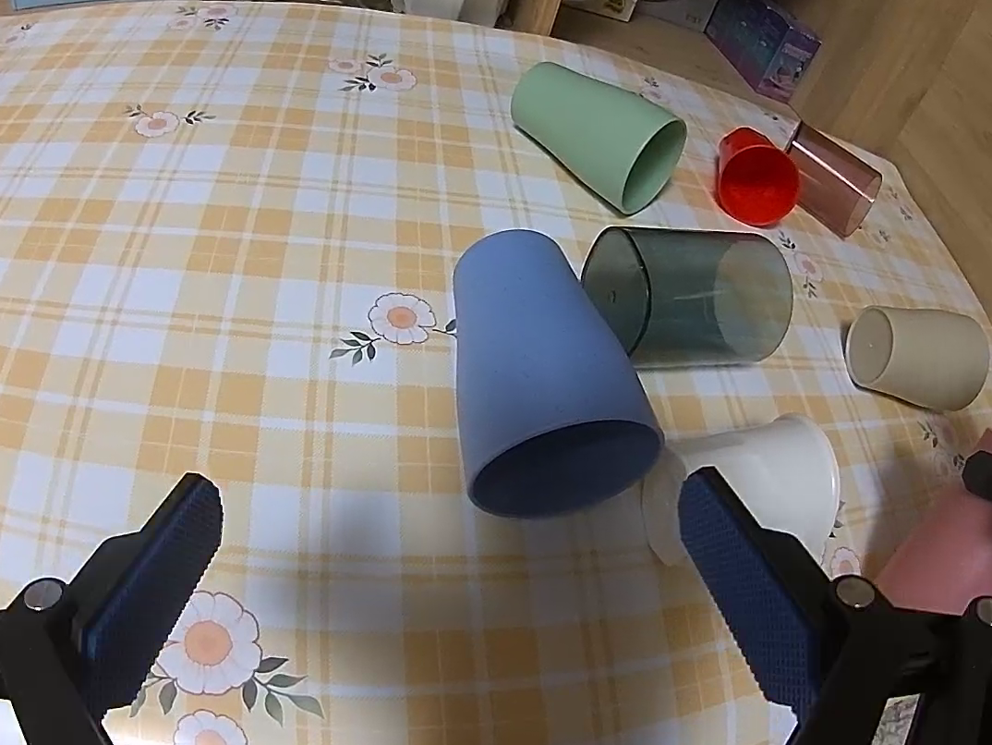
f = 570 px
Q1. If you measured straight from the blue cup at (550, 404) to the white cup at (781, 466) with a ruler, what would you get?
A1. Approximately 4.0 inches

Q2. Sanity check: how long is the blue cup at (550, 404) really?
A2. Approximately 4.7 inches

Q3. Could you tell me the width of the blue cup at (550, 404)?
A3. Approximately 2.5 inches

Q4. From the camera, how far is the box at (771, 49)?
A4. Approximately 24.6 inches

